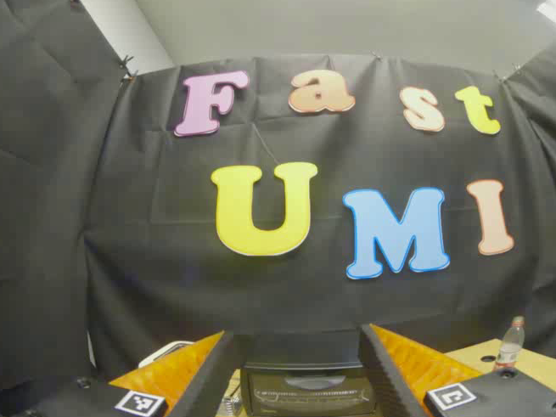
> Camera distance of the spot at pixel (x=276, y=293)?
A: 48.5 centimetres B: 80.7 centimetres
B
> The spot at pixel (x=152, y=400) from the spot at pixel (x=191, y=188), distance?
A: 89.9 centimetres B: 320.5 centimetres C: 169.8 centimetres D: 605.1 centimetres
A
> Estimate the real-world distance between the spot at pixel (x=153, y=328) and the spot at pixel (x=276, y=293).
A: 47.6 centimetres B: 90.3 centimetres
A
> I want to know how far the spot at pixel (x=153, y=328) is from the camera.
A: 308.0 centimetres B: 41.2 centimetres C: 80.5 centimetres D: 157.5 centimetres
C
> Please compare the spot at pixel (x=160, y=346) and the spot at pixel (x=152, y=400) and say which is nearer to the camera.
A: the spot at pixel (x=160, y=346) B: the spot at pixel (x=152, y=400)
B
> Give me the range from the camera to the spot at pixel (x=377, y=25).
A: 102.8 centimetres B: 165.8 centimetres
B
